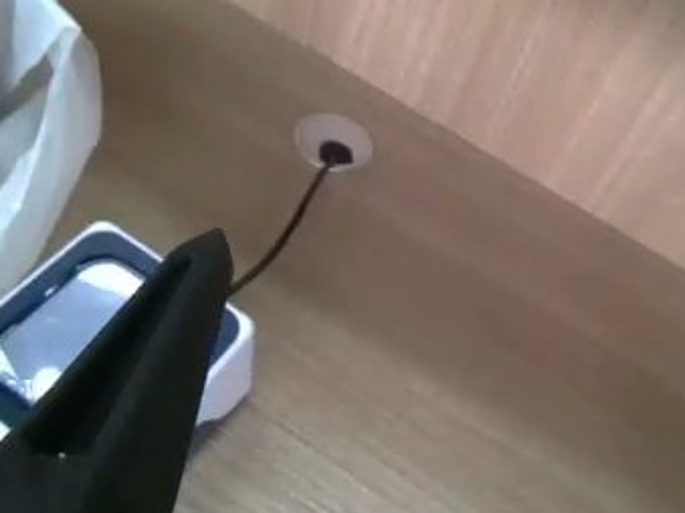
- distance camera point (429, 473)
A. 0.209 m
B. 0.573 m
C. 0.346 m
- C
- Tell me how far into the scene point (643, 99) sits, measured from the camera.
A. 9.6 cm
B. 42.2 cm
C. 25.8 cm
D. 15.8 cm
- B
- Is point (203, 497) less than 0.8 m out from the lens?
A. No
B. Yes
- B
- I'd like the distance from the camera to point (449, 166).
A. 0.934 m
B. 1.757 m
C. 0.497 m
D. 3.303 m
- C
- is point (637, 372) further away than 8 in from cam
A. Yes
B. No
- A
